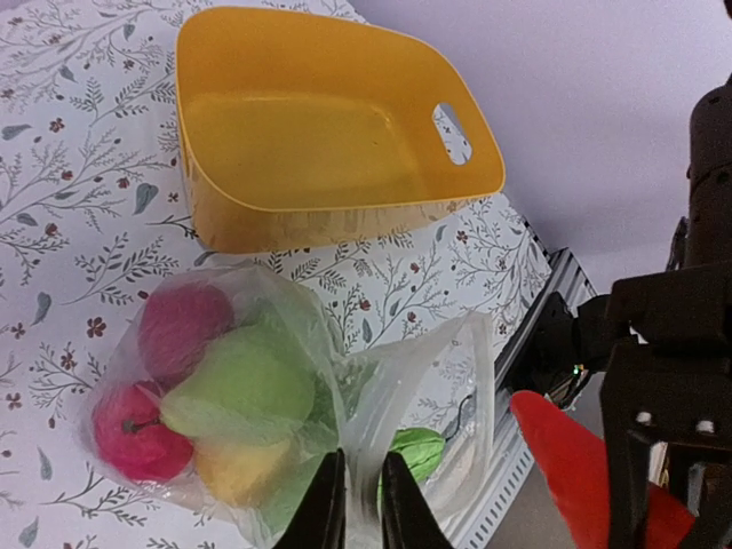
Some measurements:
the point at x=313, y=239 distance to camera (m) = 0.33
3D distance between the point at x=317, y=295 and the point at x=313, y=239 (m) = 0.06
the point at x=348, y=130 depth from viewpoint (m) = 0.44
the point at x=63, y=345 z-depth (m) = 0.24
d(the point at x=348, y=130, the point at x=63, y=345) (m) = 0.37
depth reading for the point at x=307, y=255 (m) = 0.37
distance camera to the point at x=69, y=31 (m) = 0.30
